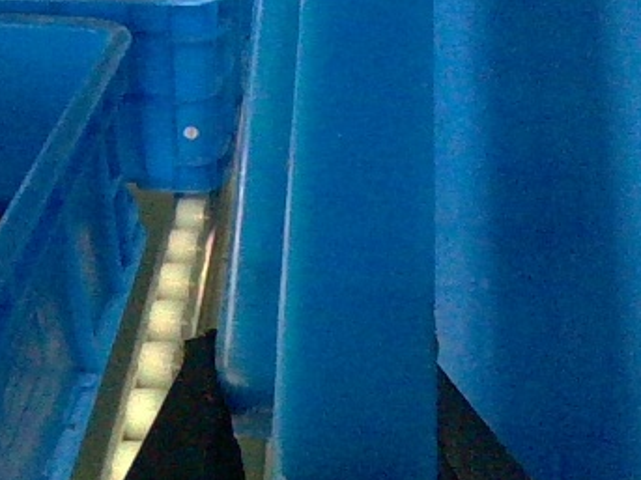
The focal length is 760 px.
Give the range difference of the roller lanes at pixel x=174, y=312 relative to pixel x=455, y=303. Give it in cm. Round it. 26 cm
Give the range difference of pixel x=499, y=64 relative to pixel x=264, y=204. Give it in cm. Round it. 18 cm
Give the range difference of pixel x=531, y=221 relative to pixel x=256, y=189. Give it in cm. Round it. 16 cm
Give the range difference of pixel x=576, y=15 relative to pixel x=185, y=439. Give it in cm. Round it. 20 cm
Quick check: how far is pixel x=576, y=15 from the roller lanes at pixel x=174, y=312 in cm? Round it. 33 cm
Please give distance of pixel x=256, y=189 from pixel x=185, y=439. Give it in cm. Round it. 3 cm
